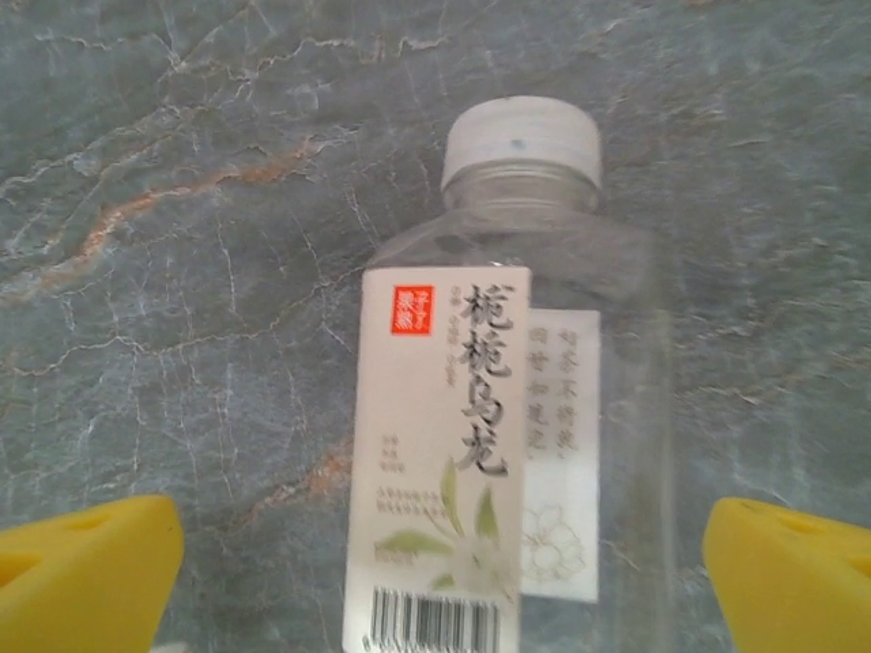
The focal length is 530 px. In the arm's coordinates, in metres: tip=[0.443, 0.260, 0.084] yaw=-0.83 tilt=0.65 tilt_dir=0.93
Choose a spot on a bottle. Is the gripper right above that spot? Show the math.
Bottle: at (521, 184)
Where the gripper would land: (450, 511)
Error right in the picture: about 0.015 m
Error up in the picture: about 0.071 m
Picture right, in the arm's axes = (cos(yaw), sin(yaw)) = (cos(-0.83), sin(-0.83)) = (0.675, -0.738)
Picture up, in the arm's axes = (-sin(yaw), cos(yaw)) = (0.738, 0.675)
Move = error right * picture right + error up * picture up = 0.015 * (0.675, -0.738) + 0.071 * (0.738, 0.675) = (0.063, 0.037) m
Target = tip + move = (0.443, 0.260) + (0.063, 0.037) = (0.506, 0.297) m
Length of the move = sqrt(0.063^2 + 0.037^2) = 0.073 m
Lined up (within 0.02 m)? 0.073 >= 0.02, so no
